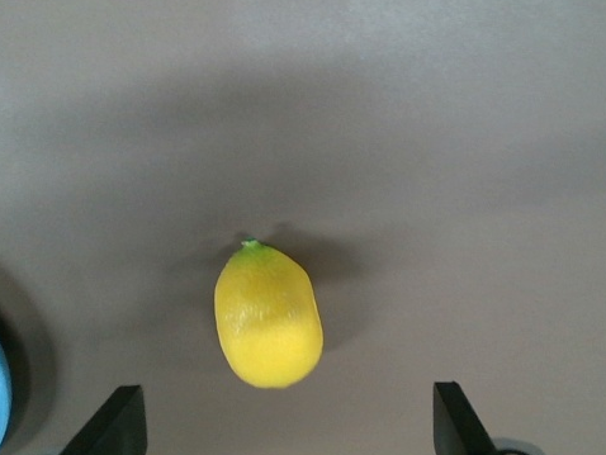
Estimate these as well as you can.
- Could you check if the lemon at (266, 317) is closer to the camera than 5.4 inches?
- No.
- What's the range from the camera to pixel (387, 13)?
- Depth: 10.6 inches.
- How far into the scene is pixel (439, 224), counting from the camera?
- It's 12.1 inches away.
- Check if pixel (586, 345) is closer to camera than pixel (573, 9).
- No.
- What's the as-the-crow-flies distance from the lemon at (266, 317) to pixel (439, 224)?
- roughly 4.9 inches
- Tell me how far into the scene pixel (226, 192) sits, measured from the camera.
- Maybe 12.1 inches.
